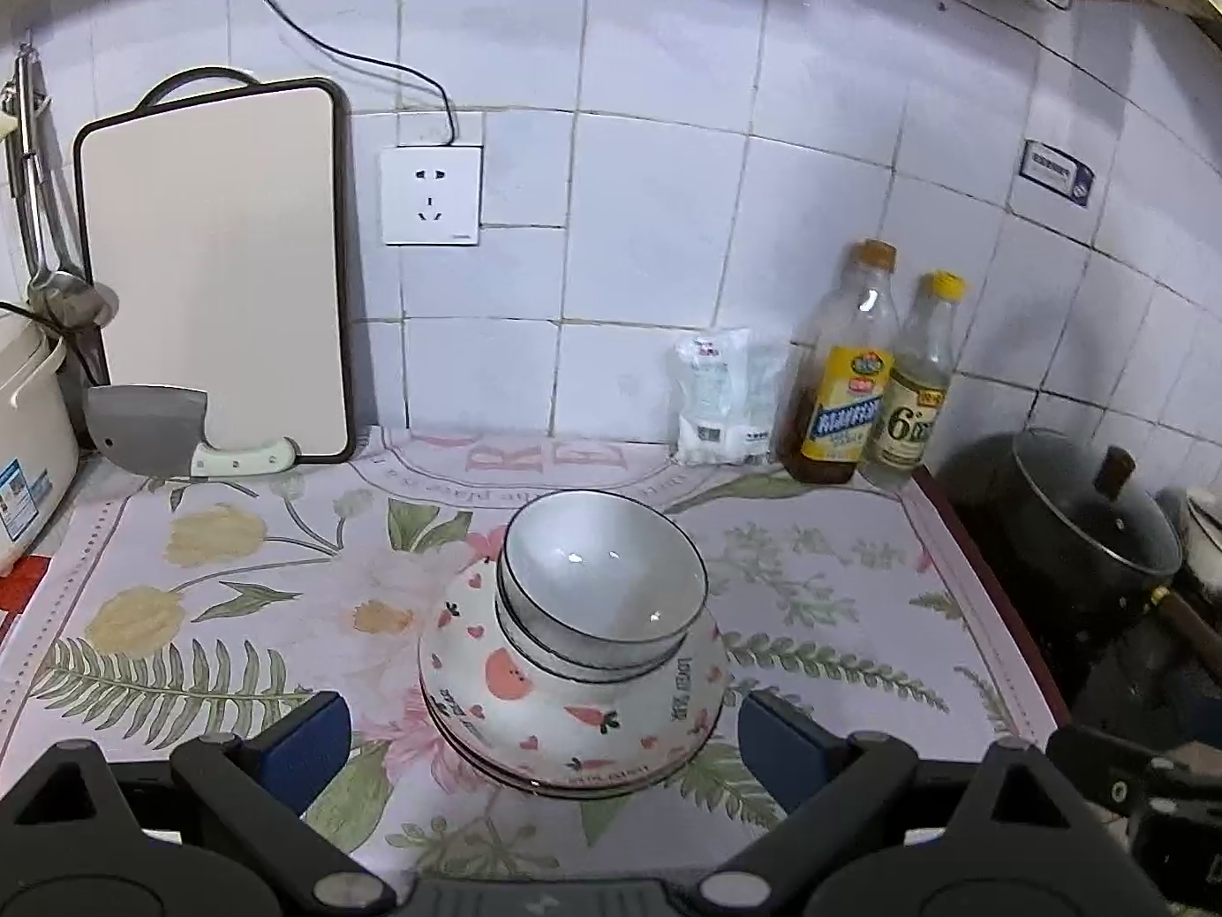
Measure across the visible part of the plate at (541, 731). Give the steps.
True size ≈ 19.0 cm
Edge pixels: (419, 654), (715, 723)
Apparent size = √((715 - 419)² + (723 - 654)²) = 304 px
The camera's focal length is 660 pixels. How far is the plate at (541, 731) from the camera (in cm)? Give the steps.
Distance from the camera = focal length · true size / apparent size = 660 · 19.0 / 304 = 41.2 cm
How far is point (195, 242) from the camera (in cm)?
49.4
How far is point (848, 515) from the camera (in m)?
0.62
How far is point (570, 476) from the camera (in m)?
0.64
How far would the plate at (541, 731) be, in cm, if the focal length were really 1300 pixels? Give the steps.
Distance from the camera = focal length · true size / apparent size = 1300 · 19.0 / 304 = 81.2 cm
